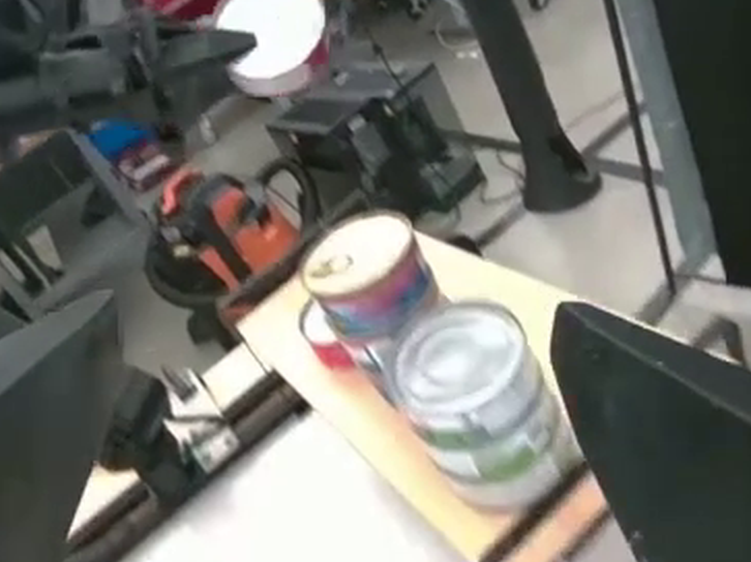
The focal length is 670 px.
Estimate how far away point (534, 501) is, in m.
0.384
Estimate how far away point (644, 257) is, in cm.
188.3
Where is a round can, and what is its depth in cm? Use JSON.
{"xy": [369, 279], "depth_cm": 43.6}
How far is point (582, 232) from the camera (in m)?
2.094
